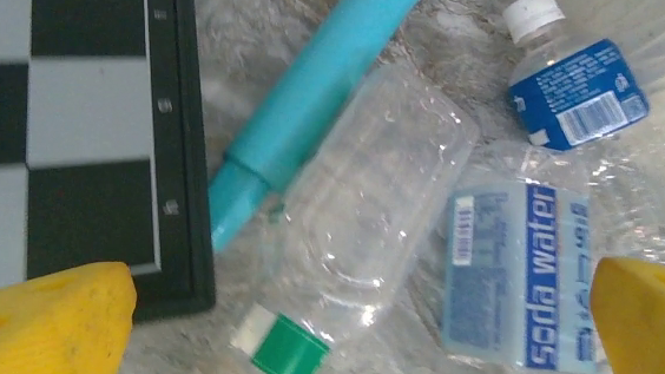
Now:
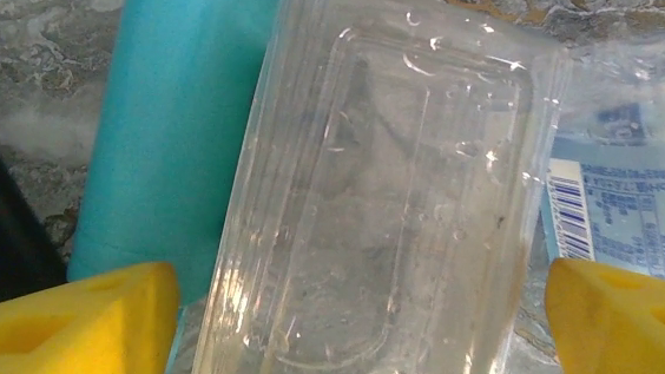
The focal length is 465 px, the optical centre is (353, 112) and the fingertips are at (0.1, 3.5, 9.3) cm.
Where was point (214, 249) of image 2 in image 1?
[298, 167]
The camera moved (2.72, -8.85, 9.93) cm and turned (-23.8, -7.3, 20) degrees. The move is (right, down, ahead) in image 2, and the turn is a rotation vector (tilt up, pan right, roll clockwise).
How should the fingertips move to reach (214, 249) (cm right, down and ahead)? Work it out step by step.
Match in image 1: (298, 167)
Lens distortion: small
Corrected for the turn = (298, 167) rotated by (23.8, 7.3, -20) degrees = (345, -21)
Parallax in y = -21 - 249 = -270 px
Pixels from centre = -21 - 112 = -133 px
Depth = (focal length * move down - pixels from centre * move ahead) / parallax = (465 * (-8.85) - (-133) * 9.93) / (-270) = (-4115.25 - (-1320.69)) / (-270) = -2794.56 / (-270) = 10.4 cm
Right of the camera = (x - centre x) * depth / focal length = (214 - 353) * 10.4 / 465 = -3.1 cm
Down from the camera = (y - centre y) * depth / focal length = (249 - 112) * 10.4 / 465 = 3.1 cm
From the fingertips = (right, down, depth) - fingertips = (-3.1, 3.1, 10.4) - (0.1, 3.5, 9.3) = (-3.2, -0.4, 1.1) cm
Between the fingers? maybe
